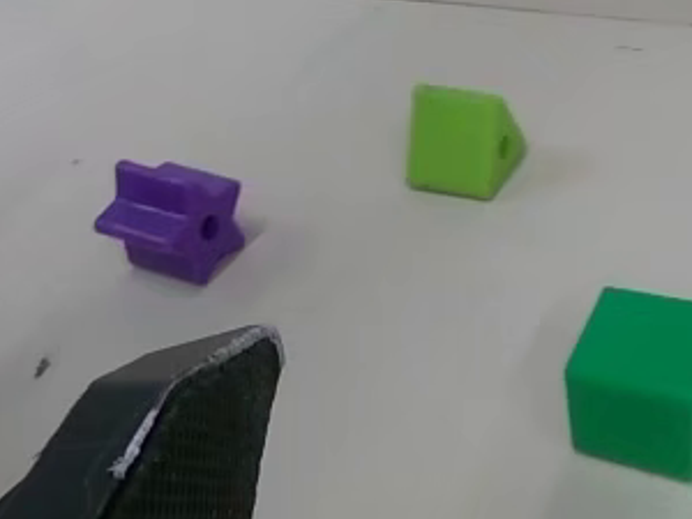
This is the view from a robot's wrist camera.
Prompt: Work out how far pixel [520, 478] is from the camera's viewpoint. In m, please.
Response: Around 0.193 m

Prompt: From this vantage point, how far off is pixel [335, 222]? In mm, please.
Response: Around 283 mm

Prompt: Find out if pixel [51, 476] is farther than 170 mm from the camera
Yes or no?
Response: No

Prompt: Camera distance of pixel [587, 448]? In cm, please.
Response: Around 19.3 cm

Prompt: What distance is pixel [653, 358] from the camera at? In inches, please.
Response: Around 7.0 in

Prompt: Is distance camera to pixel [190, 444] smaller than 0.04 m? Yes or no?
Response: No

